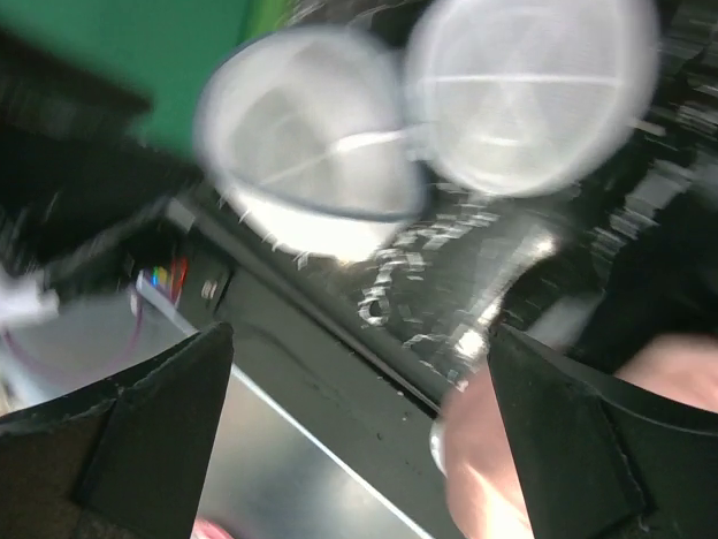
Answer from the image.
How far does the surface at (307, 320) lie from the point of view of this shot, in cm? About 46.6 cm from the camera.
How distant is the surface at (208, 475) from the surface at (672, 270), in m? That's roughly 0.588 m.
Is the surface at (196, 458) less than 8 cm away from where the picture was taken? no
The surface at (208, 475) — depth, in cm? I'd say 60.1 cm.
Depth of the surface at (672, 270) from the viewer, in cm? The depth is 23.8 cm.
